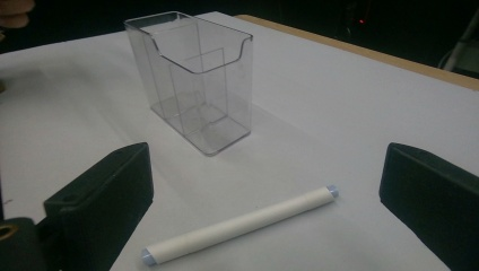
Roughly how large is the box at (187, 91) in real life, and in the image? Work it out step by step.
Real size ~ 13.2 cm
Edges: (187, 139), (188, 15)
Size in pixels = sqrt((188 - 187)**2 + (139 - 15)**2) = 124 px
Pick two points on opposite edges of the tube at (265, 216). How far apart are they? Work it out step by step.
Real size ~ 14.7 cm
Edges: (142, 259), (336, 192)
Size in pixels = sqrt((336 - 142)**2 + (259 - 192)**2) = 205 px
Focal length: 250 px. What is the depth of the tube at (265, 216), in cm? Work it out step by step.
Depth = focal length * real size / size in pixels = 250 * 14.7 / 205 = 17.9 cm
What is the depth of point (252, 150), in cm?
24.5
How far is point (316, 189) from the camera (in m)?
0.207
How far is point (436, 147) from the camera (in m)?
0.245
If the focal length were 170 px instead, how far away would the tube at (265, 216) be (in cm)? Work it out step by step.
Depth = focal length * real size / size in pixels = 170 * 14.7 / 205 = 12.2 cm
